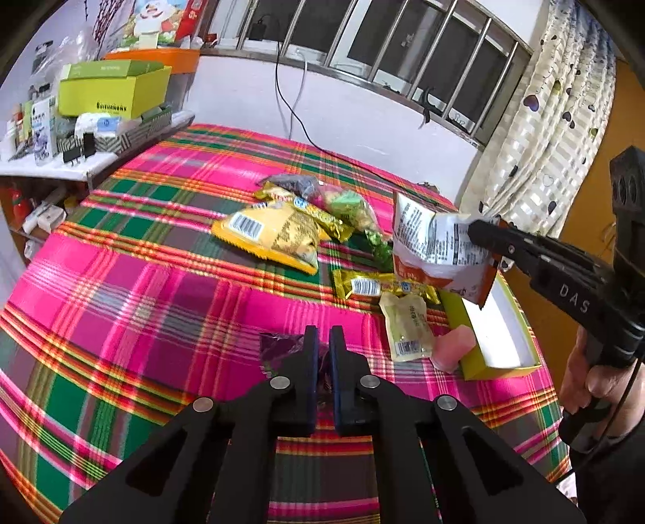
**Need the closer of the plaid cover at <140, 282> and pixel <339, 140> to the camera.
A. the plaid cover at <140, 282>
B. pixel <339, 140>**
A.

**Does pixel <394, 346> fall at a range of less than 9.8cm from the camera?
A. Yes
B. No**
B.

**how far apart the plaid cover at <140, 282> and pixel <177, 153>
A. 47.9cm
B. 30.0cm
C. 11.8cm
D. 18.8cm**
B.

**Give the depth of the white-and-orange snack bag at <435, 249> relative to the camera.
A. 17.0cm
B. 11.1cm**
A.

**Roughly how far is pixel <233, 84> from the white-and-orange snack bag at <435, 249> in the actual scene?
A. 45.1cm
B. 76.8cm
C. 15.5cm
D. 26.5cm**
B.

